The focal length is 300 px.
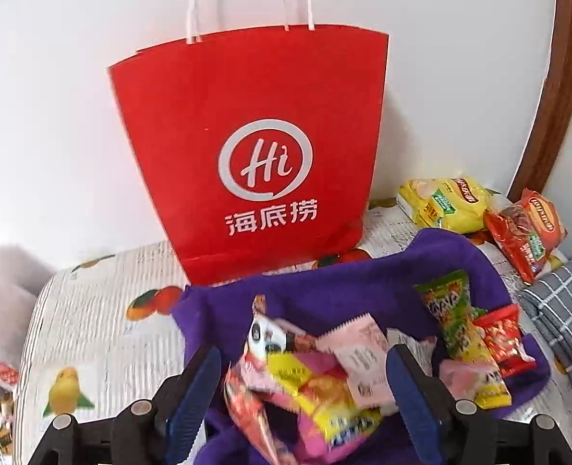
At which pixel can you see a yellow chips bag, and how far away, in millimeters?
(448, 203), 378 millimeters

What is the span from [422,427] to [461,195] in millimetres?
425

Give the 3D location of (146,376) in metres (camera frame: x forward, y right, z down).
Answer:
(0.260, -0.151, 0.146)

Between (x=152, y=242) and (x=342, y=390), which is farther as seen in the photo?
(x=152, y=242)

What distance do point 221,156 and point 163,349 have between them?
0.210 meters

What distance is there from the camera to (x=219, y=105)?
21.7 centimetres

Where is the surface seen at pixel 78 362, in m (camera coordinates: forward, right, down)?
(0.268, -0.257, 0.146)

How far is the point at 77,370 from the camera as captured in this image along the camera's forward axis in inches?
10.23

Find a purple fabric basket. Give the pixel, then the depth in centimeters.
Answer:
(337, 292), 31.8 centimeters

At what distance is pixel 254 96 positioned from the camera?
21.9 centimetres

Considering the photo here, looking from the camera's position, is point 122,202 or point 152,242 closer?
point 122,202

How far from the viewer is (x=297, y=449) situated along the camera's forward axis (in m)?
0.176

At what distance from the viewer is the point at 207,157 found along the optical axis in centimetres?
24.5

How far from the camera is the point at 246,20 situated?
26.5 cm

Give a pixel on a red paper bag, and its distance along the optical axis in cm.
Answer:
(256, 155), 25.4 cm

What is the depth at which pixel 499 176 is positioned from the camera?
1.688 ft

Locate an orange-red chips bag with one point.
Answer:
(525,232)

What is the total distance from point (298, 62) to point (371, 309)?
25.4cm

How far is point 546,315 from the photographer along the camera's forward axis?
9.55 inches

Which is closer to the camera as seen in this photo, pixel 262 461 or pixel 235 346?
pixel 262 461

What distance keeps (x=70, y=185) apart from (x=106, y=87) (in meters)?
0.145
